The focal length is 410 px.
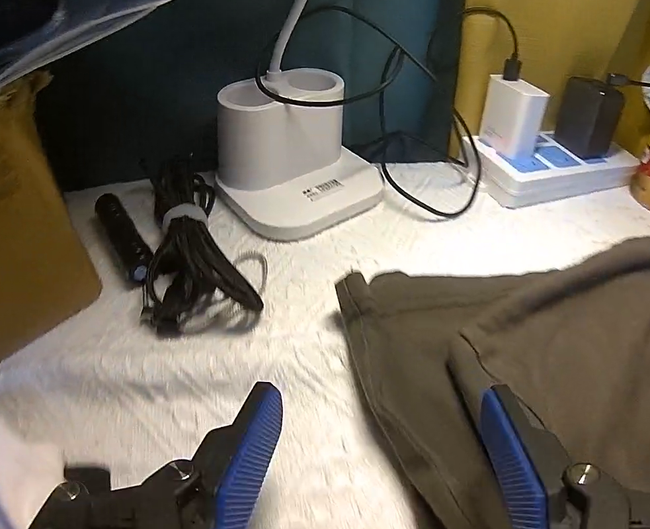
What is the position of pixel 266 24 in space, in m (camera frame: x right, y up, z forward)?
(-0.042, 0.152, 0.226)

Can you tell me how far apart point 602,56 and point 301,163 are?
0.27 metres

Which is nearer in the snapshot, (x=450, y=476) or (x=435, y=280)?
(x=450, y=476)

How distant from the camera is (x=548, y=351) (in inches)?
6.39

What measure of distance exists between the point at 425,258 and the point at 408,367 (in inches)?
3.53

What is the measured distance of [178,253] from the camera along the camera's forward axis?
0.21m

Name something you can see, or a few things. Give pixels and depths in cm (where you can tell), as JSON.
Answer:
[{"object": "bundled black cable", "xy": [188, 262]}, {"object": "olive-brown garment", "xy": [604, 381], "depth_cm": 14.8}]

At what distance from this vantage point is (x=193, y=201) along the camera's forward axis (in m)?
0.25

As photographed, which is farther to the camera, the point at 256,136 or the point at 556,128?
the point at 556,128

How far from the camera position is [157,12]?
0.20 metres

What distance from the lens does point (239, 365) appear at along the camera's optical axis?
0.17 m

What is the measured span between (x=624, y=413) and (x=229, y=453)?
165 mm

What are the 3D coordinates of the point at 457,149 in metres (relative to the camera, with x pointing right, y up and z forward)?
(0.106, 0.096, 0.314)

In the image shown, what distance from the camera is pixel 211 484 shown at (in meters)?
0.07

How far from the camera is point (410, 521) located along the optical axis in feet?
0.43

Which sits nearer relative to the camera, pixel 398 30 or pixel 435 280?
pixel 435 280

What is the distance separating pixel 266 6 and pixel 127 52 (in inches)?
3.61

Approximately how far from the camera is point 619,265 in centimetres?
19.3
